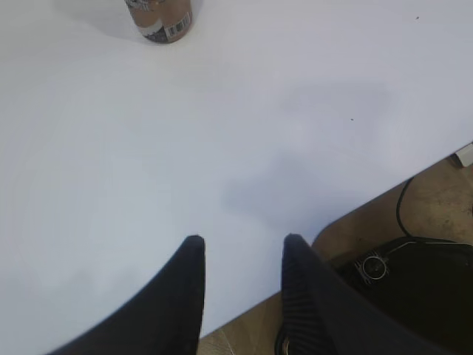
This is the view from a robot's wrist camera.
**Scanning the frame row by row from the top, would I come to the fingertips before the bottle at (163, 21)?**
No.

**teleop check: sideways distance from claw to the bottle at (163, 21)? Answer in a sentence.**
I'd say 7.1 cm left.

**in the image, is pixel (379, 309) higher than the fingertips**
No.

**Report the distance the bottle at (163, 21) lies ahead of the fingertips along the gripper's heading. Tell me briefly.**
25.9 cm along the approach axis.

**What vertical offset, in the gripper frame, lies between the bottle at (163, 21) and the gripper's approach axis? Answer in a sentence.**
It's 7.5 cm up.

